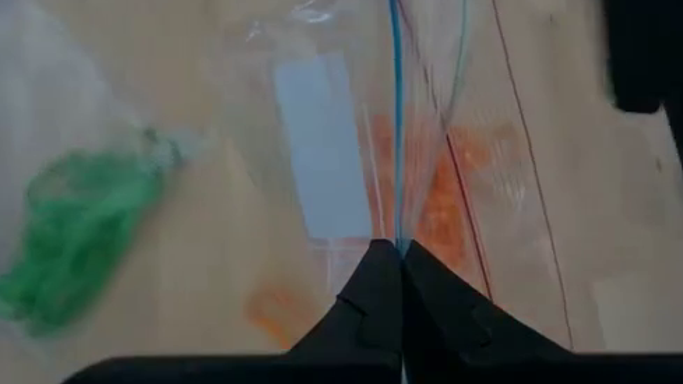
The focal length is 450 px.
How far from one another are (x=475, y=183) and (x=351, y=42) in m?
0.14

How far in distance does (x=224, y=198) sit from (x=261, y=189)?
0.03 metres

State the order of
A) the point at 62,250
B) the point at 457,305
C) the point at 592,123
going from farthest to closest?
the point at 592,123
the point at 62,250
the point at 457,305

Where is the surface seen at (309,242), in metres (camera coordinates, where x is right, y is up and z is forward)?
(-0.021, -0.033, 0.303)

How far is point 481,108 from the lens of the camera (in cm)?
35.3

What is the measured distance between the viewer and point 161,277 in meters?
0.28

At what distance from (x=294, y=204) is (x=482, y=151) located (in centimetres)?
15.0

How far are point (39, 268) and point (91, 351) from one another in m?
0.06

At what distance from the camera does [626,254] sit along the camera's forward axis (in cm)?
34.5

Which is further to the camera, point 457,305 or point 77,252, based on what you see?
point 77,252

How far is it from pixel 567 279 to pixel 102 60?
365mm

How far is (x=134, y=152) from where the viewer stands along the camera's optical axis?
29.7 cm

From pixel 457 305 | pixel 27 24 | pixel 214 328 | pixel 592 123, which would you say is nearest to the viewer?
pixel 457 305

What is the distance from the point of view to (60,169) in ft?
0.93

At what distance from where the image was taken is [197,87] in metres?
0.32

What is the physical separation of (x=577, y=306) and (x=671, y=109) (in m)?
0.21

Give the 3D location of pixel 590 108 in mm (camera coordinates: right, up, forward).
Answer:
(212, 71, 373)

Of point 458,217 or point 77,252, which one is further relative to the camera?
point 458,217

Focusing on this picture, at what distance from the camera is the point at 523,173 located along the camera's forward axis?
0.34 metres

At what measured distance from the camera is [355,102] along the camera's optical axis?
334mm

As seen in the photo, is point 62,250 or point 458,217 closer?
point 62,250

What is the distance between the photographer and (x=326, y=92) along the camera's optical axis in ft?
1.09

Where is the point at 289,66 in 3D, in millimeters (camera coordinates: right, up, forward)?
(-38, 93, 333)
